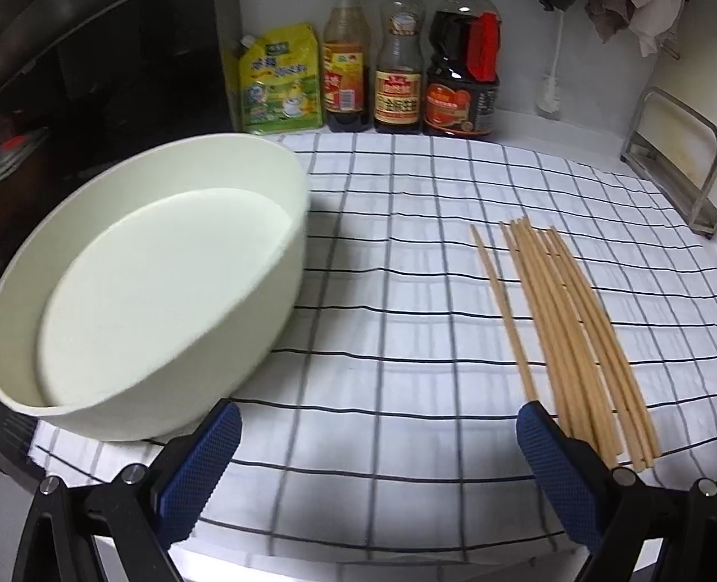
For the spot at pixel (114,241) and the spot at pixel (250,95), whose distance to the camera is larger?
spot at pixel (250,95)
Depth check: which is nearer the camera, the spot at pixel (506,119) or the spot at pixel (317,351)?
spot at pixel (317,351)
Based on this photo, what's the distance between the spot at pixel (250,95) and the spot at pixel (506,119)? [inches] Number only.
16.0
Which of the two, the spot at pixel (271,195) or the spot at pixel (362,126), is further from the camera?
spot at pixel (362,126)
